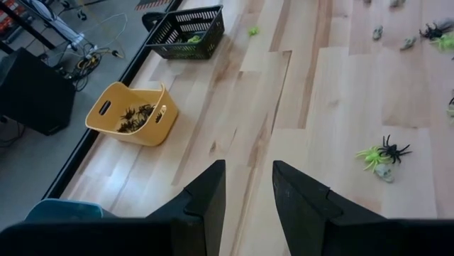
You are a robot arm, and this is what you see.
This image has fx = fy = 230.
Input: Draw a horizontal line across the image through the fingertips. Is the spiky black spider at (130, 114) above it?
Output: Yes.
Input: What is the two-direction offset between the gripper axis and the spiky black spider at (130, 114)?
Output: It's 20.9cm to the left and 7.1cm down.
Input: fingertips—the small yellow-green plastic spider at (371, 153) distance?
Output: Looks like 21.1cm.
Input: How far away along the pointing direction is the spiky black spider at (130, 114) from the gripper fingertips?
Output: 34.5cm ahead.
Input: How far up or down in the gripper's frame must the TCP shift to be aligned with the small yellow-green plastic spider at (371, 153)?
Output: You'd move 5.8cm down.
